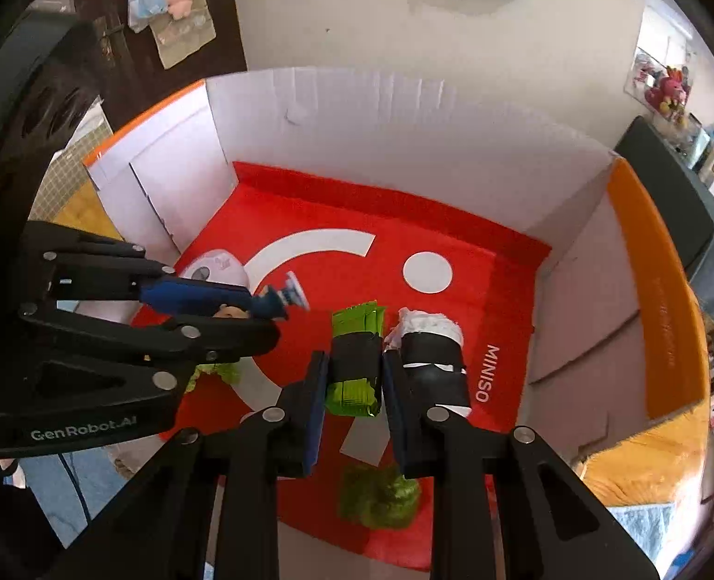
Q1. How far off is the green packet at pixel (x=355, y=357) from whoever took this picture (millimetres)?
A1. 115 millimetres

Q2. Say which is nearer to the lens: the spot at (x=437, y=412) or the spot at (x=204, y=196).
A2. the spot at (x=437, y=412)

Q3. From the camera's point of view, which is nearer: the spot at (x=320, y=353) or the spot at (x=270, y=83)?
A3. the spot at (x=320, y=353)

Q4. How do the spot at (x=389, y=308) and the spot at (x=287, y=529) compare, which is closer to the camera?
A4. the spot at (x=287, y=529)

